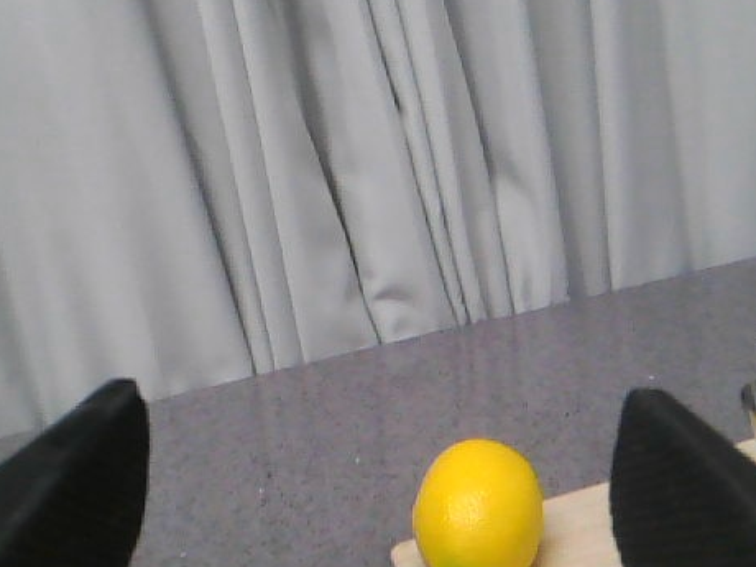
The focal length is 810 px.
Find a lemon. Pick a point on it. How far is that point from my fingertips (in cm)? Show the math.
Where the fingertips would meet: at (384, 438), depth: about 11.6 cm
Lemon: at (479, 500), depth: about 40.2 cm
Ahead = object depth - fingertip depth = 40.2 - 11.6 = 28.6 cm
Right of the fingertips: about 4.6 cm
Down from the fingertips: about 11.1 cm
Total distance = sqrt(ahead^2 + right^2 + down^2) = sqrt(28.6^2 + 4.6^2 + 11.1^2) = 31.0 cm
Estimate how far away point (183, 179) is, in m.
0.724
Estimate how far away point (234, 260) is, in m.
0.758
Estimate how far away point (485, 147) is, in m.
0.808
